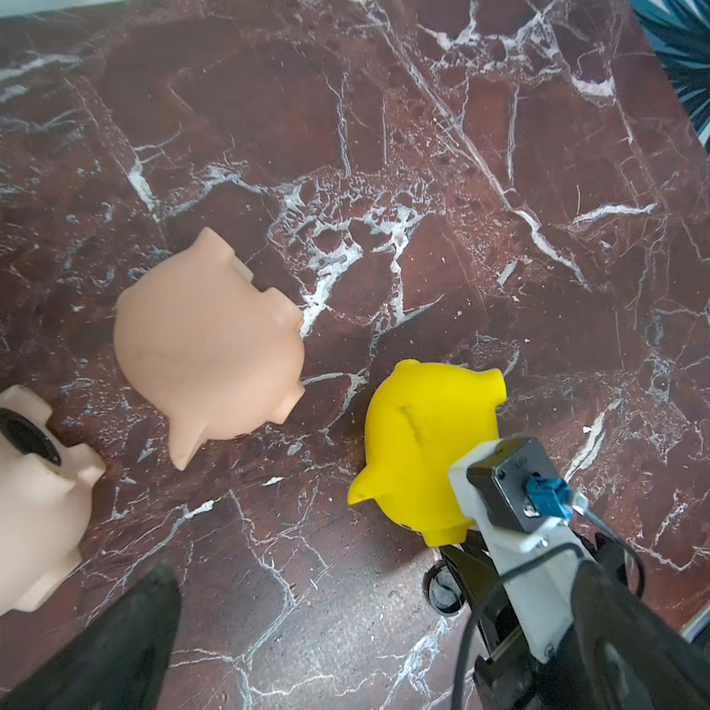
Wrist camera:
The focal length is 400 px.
Poking the peach rounded plastic piggy bank seen at (207, 355) so it moves away from the image's vertical centre line: right or left side?
A) right
B) left
A

If the hand sits mid-frame, which side of it, left or right, has more room to spare because of the peach rounded plastic piggy bank seen at (207, 355)?
A) left
B) right
B

